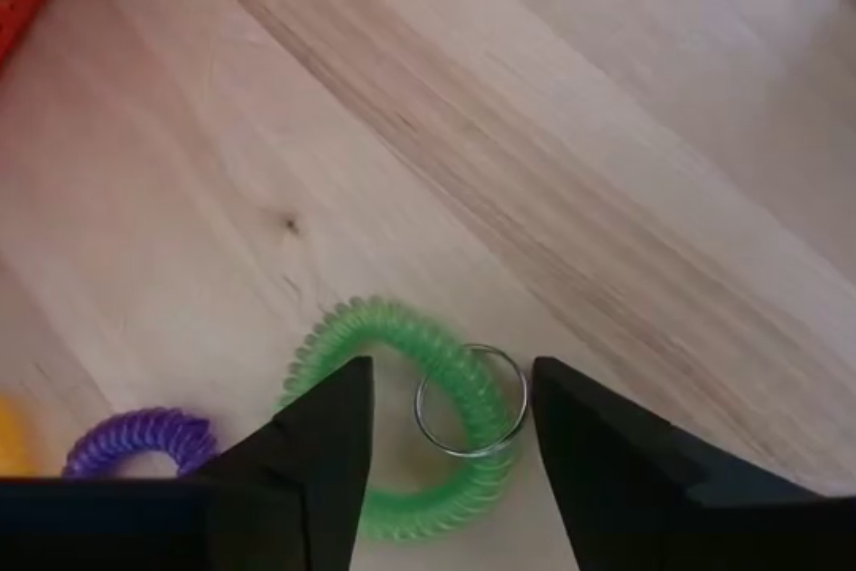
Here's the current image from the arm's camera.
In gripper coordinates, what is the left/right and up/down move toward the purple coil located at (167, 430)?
0.070m left, 0.023m down.
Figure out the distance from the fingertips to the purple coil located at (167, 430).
0.075m.
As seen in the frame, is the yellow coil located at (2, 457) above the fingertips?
No.
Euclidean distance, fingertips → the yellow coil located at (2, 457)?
0.128m.
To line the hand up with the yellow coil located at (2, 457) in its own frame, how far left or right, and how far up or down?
0.121m left, 0.036m down.
